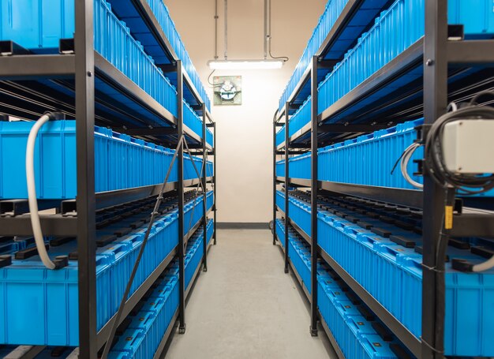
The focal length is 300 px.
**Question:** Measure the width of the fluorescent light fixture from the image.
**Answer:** Approximately 0.4 feet.

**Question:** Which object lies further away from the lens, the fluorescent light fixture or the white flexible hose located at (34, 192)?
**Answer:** The fluorescent light fixture.

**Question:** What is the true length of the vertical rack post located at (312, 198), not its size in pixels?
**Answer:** Approximately 6.8 feet.

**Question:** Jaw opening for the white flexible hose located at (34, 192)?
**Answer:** Approximately 0.1 feet.

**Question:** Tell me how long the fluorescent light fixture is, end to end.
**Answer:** Approximately 3.6 feet.

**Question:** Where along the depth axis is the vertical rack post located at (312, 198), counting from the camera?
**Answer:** Approximately 7.4 feet.

